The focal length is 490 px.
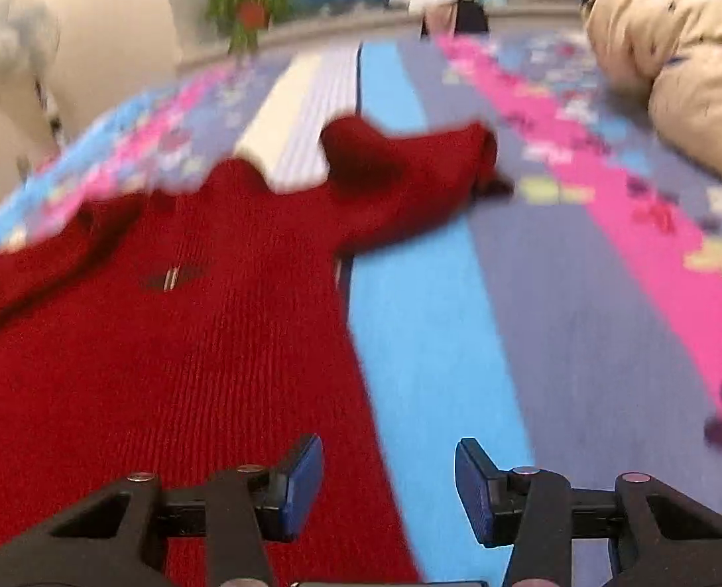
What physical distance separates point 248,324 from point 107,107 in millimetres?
2098

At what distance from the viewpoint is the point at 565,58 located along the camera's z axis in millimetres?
1029

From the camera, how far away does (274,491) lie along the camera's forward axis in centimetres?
9.1

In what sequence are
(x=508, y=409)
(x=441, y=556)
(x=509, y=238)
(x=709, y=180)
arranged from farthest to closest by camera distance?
(x=709, y=180), (x=509, y=238), (x=508, y=409), (x=441, y=556)

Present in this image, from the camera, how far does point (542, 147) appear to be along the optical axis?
60.0cm

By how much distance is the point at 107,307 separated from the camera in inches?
15.91

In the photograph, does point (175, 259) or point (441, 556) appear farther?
point (175, 259)

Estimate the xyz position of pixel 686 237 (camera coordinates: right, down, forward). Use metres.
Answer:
(0.304, -0.058, 0.394)

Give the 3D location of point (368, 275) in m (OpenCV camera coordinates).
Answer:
(0.006, -0.015, 0.406)

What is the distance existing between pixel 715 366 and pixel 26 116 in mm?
2461

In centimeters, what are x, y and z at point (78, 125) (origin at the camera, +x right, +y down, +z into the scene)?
(-130.3, -79.3, 193.2)

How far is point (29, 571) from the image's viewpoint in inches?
1.98

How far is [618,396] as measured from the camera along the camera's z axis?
264 millimetres

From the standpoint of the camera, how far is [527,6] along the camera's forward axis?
67.47 inches

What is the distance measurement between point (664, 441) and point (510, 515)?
0.21m

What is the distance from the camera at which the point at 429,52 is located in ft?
3.98

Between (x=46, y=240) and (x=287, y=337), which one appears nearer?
(x=287, y=337)

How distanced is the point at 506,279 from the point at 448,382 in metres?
0.12

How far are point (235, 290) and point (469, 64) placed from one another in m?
0.92

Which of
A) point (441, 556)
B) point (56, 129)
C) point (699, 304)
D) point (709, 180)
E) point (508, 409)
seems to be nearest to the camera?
point (441, 556)

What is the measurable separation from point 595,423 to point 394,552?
0.14 meters

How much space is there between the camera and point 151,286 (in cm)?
41.6

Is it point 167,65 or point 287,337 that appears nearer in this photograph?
point 287,337
